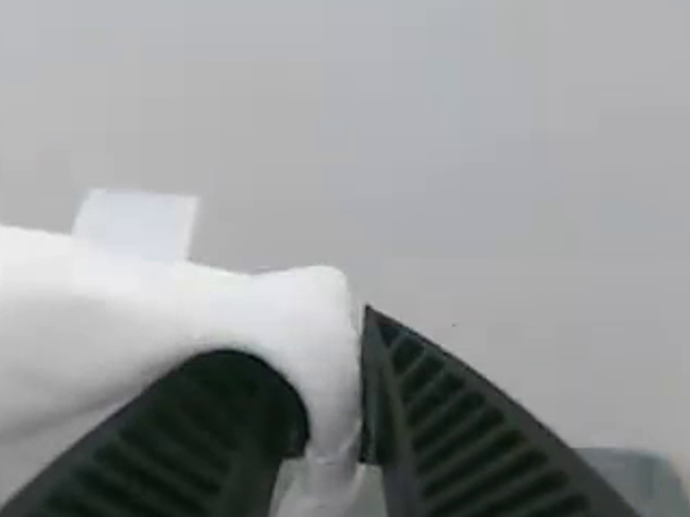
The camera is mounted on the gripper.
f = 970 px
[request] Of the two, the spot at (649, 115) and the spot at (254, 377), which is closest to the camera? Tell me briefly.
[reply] It looks like the spot at (254, 377) is nearer.
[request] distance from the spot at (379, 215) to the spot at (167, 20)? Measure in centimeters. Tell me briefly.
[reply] Approximately 17.1cm.
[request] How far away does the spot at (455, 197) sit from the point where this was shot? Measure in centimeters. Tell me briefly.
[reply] Roughly 59.1cm.
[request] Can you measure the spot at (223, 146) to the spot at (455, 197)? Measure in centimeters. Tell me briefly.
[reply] Estimated: 14.3cm.
